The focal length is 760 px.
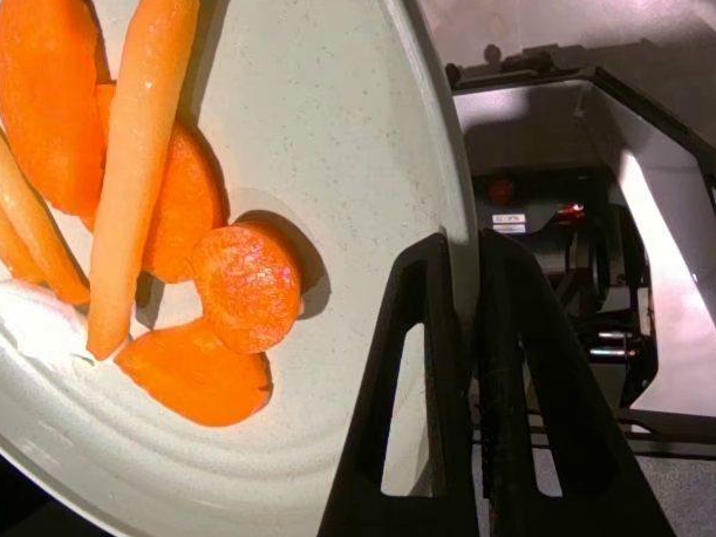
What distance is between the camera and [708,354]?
858mm

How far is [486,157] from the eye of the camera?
35.17 inches

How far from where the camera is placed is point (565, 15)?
1038mm

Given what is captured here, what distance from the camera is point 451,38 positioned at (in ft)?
3.632

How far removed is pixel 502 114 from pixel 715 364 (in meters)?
0.385

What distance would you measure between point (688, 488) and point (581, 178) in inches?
25.33

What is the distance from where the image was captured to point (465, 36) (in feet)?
3.638

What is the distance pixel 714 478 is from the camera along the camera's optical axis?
25.3cm

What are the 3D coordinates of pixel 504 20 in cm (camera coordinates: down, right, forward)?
(-35.4, 21.1, 107.7)

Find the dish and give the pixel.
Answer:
(306,85)

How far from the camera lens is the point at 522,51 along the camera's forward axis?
1080 mm

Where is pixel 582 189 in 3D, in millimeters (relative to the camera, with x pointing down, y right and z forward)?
(-92, 263, 865)

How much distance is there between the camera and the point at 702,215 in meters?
0.818
